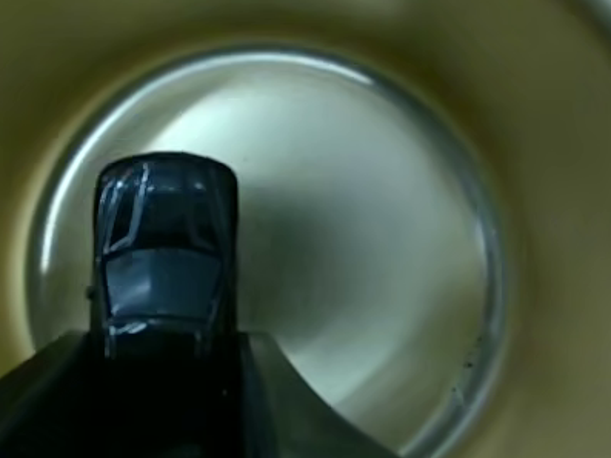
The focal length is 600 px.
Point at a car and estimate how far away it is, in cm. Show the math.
Location: (163, 309)
Edge pixels: (93, 342), (236, 341)
Span in the image = √((236 − 93)² + (342 − 341)²) = 143 px
Real span ≈ 2.5 cm
Distance from the camera = focal length × real span ÷ span in the image = 600 × 2.5 ÷ 143 = 10.5 cm
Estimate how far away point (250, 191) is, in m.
0.152
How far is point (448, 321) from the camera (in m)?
0.146
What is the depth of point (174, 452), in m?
0.104
